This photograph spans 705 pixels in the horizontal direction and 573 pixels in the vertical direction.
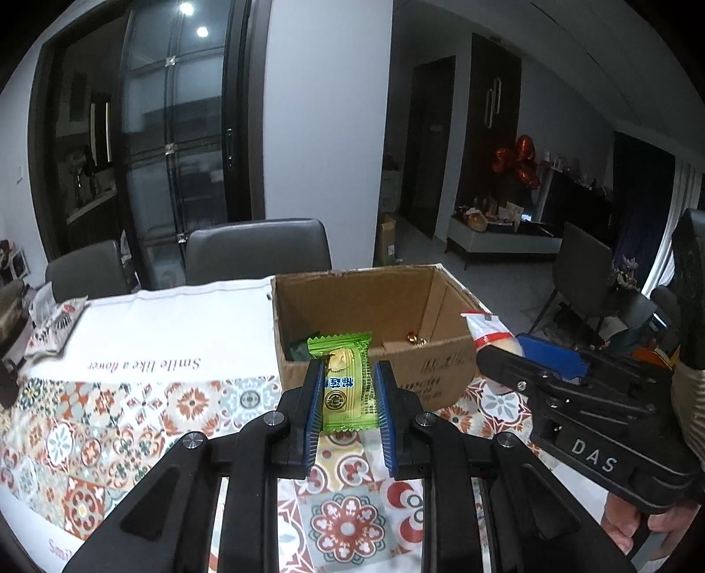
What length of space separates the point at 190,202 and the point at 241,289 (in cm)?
98.6

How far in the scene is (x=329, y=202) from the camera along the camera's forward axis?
51.51 inches

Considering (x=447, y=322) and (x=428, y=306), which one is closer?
(x=447, y=322)

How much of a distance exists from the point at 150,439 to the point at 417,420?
0.382 metres

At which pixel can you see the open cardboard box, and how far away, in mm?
(445,375), 283 mm

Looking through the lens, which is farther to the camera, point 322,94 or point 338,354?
point 322,94

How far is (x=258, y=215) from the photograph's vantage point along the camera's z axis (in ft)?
4.088

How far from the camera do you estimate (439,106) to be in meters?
2.210

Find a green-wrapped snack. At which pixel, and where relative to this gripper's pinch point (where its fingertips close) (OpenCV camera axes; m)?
(345, 381), offset (-0.002, 0.000, -0.020)

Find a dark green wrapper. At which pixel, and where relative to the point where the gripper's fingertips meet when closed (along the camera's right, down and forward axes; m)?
(298, 351), offset (-0.068, 0.034, 0.226)

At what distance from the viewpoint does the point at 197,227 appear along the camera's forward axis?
1278mm

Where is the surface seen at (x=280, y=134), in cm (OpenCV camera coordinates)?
(-31.5, -75.6, 104.4)

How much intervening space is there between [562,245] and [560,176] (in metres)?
2.059

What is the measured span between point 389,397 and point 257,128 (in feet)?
4.230

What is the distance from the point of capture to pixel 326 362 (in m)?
0.116

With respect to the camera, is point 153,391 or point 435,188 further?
point 435,188

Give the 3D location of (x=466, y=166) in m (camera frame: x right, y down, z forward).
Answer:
(1.077, -1.223, 2.104)

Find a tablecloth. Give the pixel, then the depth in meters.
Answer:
[132, 410], 0.288 meters

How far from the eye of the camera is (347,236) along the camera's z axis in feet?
4.720

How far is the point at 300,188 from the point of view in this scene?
4.020 ft

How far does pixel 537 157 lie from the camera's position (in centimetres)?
211.6
